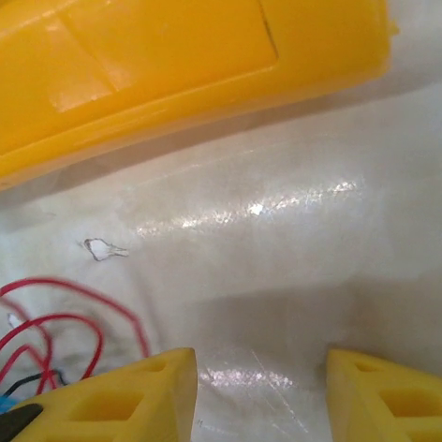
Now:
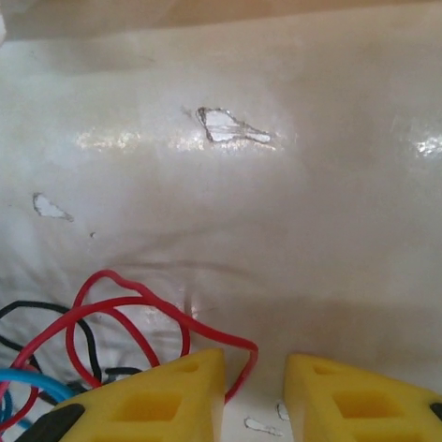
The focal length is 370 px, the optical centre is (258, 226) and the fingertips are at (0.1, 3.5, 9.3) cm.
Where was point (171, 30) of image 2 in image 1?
[59, 193]
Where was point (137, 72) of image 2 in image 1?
[47, 223]
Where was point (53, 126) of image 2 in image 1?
[8, 267]
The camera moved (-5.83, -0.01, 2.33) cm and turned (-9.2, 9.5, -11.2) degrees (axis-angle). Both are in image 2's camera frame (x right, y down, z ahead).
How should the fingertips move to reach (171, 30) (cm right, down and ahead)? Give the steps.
Match in image 1: (59, 193)
Lens distortion: small
Corrected for the turn = (59, 193) rotated by (9.2, -9.5, 11.2) degrees = (-20, 73)
Shift in x = -20 - 171 = -191 px
Pixels from centre = -20 - 258 = -278 px
Depth = (focal length × move right - pixels from centre × move ahead) / shift = (370 × (-5.83) - (-278) × 2.33) / (-191) = (-2157.1 - (-647.74)) / (-191) = -1509.36 / (-191) = 7.9 cm
Right of the camera = (x - centre x) × depth / focal length = (171 - 258) × 7.9 / 370 = -1.9 cm
Down from the camera = (y - centre y) × depth / focal length = (30 - 226) × 7.9 / 370 = -4.2 cm
From the fingertips = (right, down, depth) - fingertips = (-1.9, -4.2, 7.9) - (0.1, 3.5, 9.3) = (-2.0, -7.7, -1.4) cm
Between the fingers? no
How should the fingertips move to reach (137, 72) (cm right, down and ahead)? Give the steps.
Match in image 1: (47, 223)
Lens distortion: small
Corrected for the turn = (47, 223) rotated by (9.2, -9.5, 11.2) degrees = (-39, 105)
Shift in x = -39 - 137 = -176 px
Pixels from centre = -39 - 258 = -297 px
Depth = (focal length × move right - pixels from centre × move ahead) / shift = (370 × (-5.83) - (-297) × 2.33) / (-176) = (-2157.1 - (-692.01)) / (-176) = -1465.09 / (-176) = 8.3 cm
Right of the camera = (x - centre x) × depth / focal length = (137 - 258) × 8.3 / 370 = -2.7 cm
Down from the camera = (y - centre y) × depth / focal length = (72 - 226) × 8.3 / 370 = -3.5 cm
From the fingertips = (right, down, depth) - fingertips = (-2.7, -3.5, 8.3) - (0.1, 3.5, 9.3) = (-2.8, -7.0, -1.0) cm
Between the fingers? no
